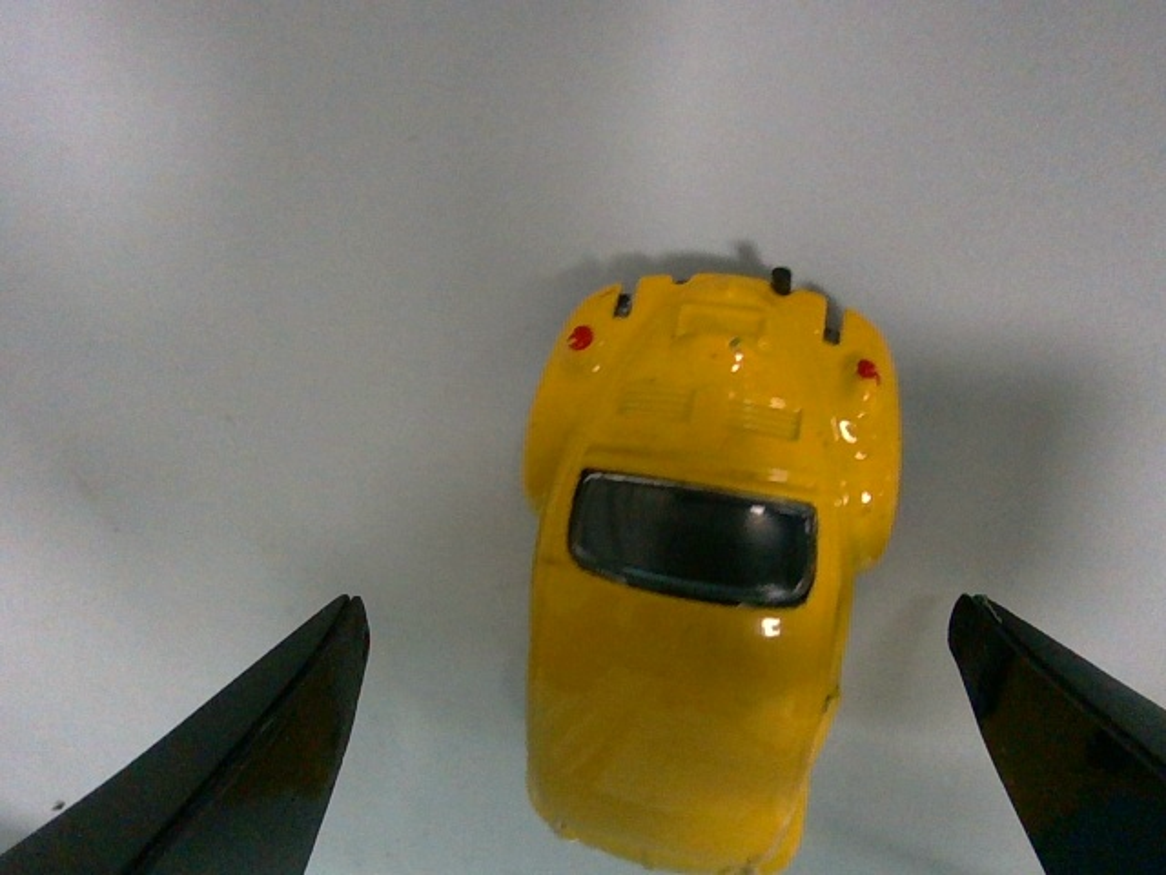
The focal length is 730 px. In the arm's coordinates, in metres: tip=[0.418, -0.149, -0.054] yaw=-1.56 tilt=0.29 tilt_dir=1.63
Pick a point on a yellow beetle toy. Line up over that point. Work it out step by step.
Yellow beetle toy: pixel (702, 584)
Spot straight below the gripper: (646, 601)
Offset right in the image ≈ 0.008 m
Offset up in the image ≈ 0.020 m
Image right, in the arm's axes = (cos(yaw), sin(yaw)) = (cos(-1.56), sin(-1.56)) = (0.011, -1.000)
Image up, in the arm's axes = (-sin(yaw), cos(yaw)) = (1.000, 0.011)
Move = offset right × image right + offset up × image up = 0.008 × (0.011, -1.000) + 0.020 × (1.000, 0.011) = (0.020, -0.008) m
Goal = tip + move = (0.418, -0.149) + (0.020, -0.008) = (0.438, -0.157) m
Distance to move = √(0.020² + (-0.008)²) = 0.022 m
Lined up already (within 0.02 m)? 0.022 ≥ 0.02, so no
